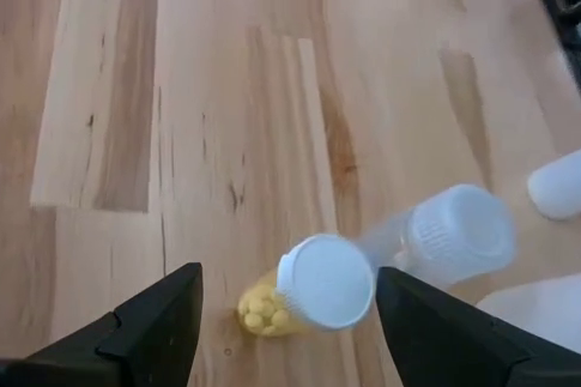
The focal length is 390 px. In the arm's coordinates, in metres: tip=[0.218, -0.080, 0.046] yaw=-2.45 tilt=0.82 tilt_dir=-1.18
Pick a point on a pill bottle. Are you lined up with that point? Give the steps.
Pill bottle: at (312, 288)
Where the gripper would land if lowered vertically: (296, 286)
Offset right in the image: about 0.003 m
Offset up in the image: about -0.001 m
Image right, in the arm's axes = (cos(yaw), sin(yaw)) = (cos(-2.45), sin(-2.45)) = (-0.770, -0.638)
Image up, in the arm's axes = (-sin(yaw), cos(yaw)) = (0.638, -0.770)
Move = offset right * image right + offset up * image up = 0.003 * (-0.770, -0.638) + (-0.001) * (0.638, -0.770) = (-0.003, -0.001) m
Goal = tip + move = (0.218, -0.080) + (-0.003, -0.001) = (0.215, -0.081) m
Distance to move = sqrt((-0.003)^2 + (-0.001)^2) = 0.003 m
Lined up (within 0.02 m)? 0.003 < 0.02, so yes
